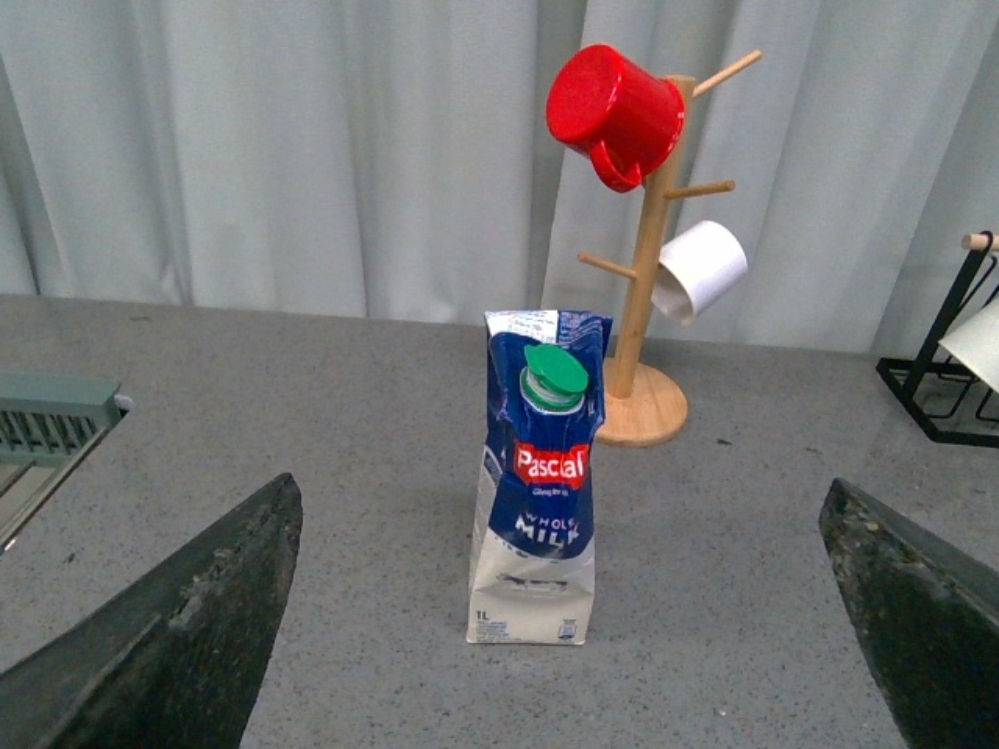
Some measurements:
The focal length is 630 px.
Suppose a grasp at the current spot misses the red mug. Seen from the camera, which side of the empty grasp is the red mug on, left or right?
right

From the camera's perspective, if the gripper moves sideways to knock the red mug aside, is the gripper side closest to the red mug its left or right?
right

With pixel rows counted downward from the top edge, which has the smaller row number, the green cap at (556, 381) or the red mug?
the red mug

